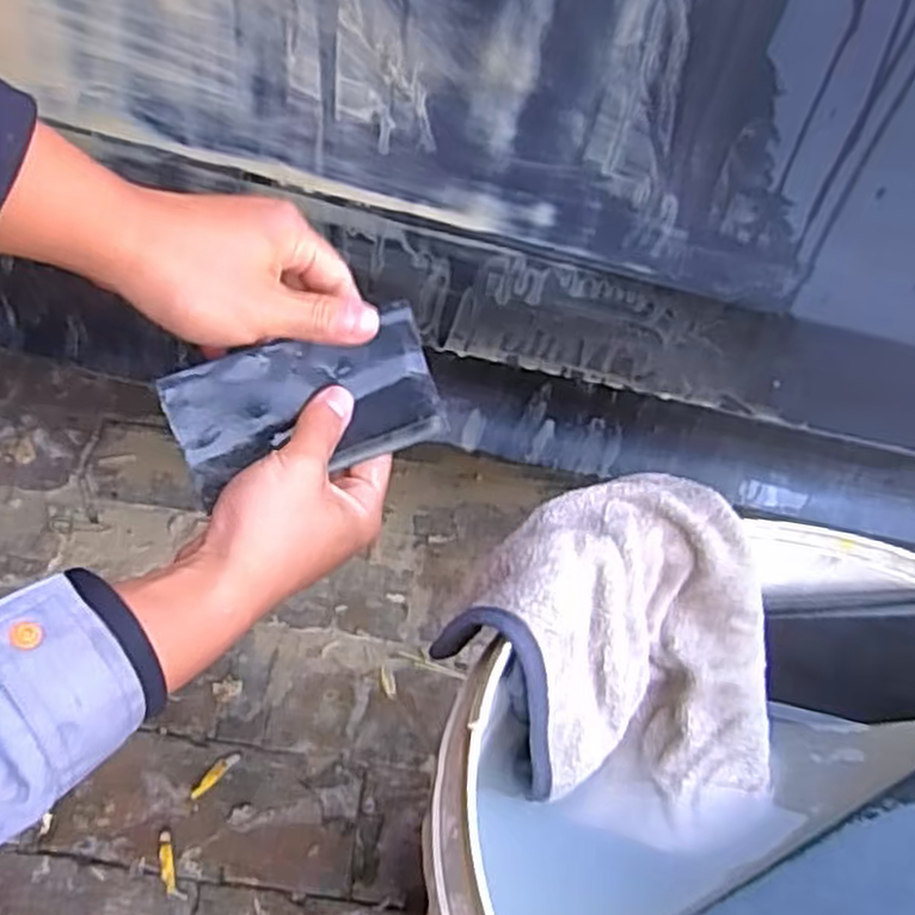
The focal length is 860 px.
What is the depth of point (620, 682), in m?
0.337
